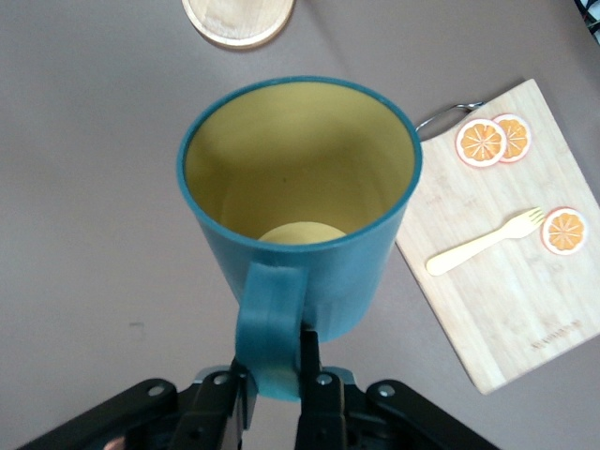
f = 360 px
Question: Let me know the depth of the mug wall at x=300, y=169.
Answer: around 7.1 inches

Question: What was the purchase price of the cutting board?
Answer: The photo cannot show this.

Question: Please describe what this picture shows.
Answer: A black gripper holds a blue mug with a yellow interior by its handle above a grey surface, near a wooden board bearing orange slices and a pale yellow fork, with part of a round wooden object at the top.

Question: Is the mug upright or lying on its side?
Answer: It is upright.

Question: Point x=225, y=223 — depth?
Answer: around 6.5 inches

